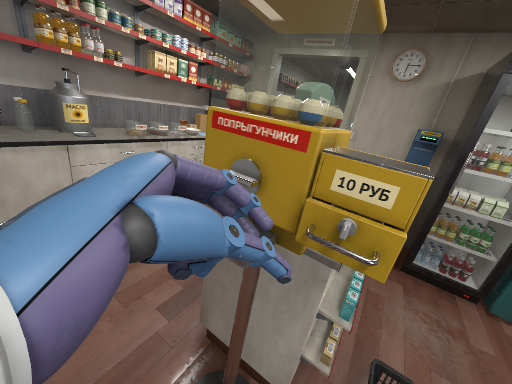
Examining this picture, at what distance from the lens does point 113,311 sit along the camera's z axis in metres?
1.329

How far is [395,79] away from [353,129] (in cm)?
63.2

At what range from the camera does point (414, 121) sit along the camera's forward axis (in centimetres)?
234.0

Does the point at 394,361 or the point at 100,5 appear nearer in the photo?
the point at 394,361

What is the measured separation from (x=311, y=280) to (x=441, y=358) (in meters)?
1.387

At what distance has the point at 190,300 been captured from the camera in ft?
4.891

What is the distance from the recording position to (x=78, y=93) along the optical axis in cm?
167.0

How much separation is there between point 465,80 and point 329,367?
2712 millimetres

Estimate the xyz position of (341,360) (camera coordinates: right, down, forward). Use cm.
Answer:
(50.6, 99.8, 129.0)

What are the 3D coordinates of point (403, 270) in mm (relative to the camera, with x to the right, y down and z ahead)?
(1461, 777, 2156)

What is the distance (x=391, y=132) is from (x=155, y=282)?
2.778 metres

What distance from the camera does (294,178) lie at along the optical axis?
0.389m

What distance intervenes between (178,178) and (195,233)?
5.5cm

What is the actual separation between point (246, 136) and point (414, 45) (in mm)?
2779

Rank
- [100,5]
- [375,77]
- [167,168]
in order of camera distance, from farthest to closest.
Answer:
[375,77]
[100,5]
[167,168]

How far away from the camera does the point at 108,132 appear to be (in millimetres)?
1936

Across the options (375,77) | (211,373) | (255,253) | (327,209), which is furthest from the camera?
(375,77)

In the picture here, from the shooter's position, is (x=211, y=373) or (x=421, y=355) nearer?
(x=211, y=373)

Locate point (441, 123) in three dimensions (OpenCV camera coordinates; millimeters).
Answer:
(1896, -700, 2226)

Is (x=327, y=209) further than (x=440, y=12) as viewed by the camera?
No

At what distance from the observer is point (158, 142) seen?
2080 mm

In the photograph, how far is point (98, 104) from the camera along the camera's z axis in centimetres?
199.4

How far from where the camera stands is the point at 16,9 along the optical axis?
4.707ft
